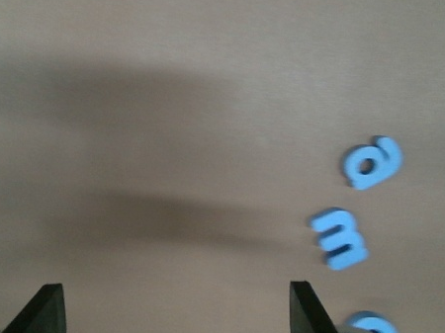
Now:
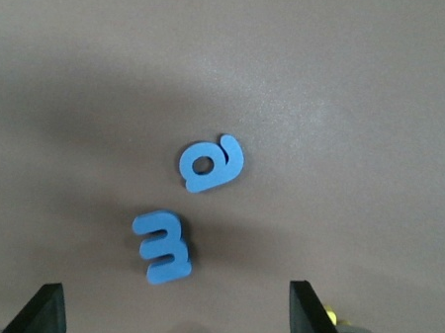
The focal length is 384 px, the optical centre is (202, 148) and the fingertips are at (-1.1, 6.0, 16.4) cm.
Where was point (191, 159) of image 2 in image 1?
[355, 162]
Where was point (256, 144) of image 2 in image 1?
[408, 141]
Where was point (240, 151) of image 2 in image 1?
[397, 150]
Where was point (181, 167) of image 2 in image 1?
[347, 170]
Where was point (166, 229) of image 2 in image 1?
[343, 224]
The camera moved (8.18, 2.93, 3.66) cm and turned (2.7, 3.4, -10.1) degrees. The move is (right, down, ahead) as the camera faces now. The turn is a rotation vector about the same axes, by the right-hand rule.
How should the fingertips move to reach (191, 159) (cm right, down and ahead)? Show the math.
Match in image 1: (355, 162)
Lens distortion: small
With the camera's turn undone = (355, 162) rotated by (-2.7, -3.4, 10.1) degrees = (324, 204)
Shift in x = 324 - 191 = 133 px
Pixels from centre = 324 - 202 = 122 px
Depth = (focal length * move right - pixels from centre * move ahead) / shift = (384 * 8.18 - 122 * 3.66) / 133 = (3141.12 - 446.52) / 133 = 2694.6 / 133 = 20.3 cm
Right of the camera = (x - centre x) * depth / focal length = (191 - 202) * 20.3 / 384 = -0.6 cm
Down from the camera = (y - centre y) * depth / focal length = (159 - 148) * 20.3 / 384 = 0.6 cm
Offset = (right, down, depth) - fingertips = (-0.6, 0.6, 20.3) - (-1.1, 6.0, 16.4) = (0.5, -5.4, 3.9) cm
Between the fingers? no
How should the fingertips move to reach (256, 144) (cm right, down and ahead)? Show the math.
Match in image 1: (408, 141)
Lens distortion: small
With the camera's turn undone = (408, 141) rotated by (-2.7, -3.4, 10.1) degrees = (377, 192)
Shift in x = 377 - 256 = 121 px
Pixels from centre = 377 - 202 = 175 px
Depth = (focal length * move right - pixels from centre * move ahead) / shift = (384 * 8.18 - 175 * 3.66) / 121 = (3141.12 - 640.5) / 121 = 2500.62 / 121 = 20.7 cm
Right of the camera = (x - centre x) * depth / focal length = (256 - 202) * 20.7 / 384 = 2.9 cm
Down from the camera = (y - centre y) * depth / focal length = (144 - 148) * 20.7 / 384 = -0.2 cm
Offset = (right, down, depth) - fingertips = (2.9, -0.2, 20.7) - (-1.1, 6.0, 16.4) = (4.0, -6.2, 4.3) cm
Between the fingers? no
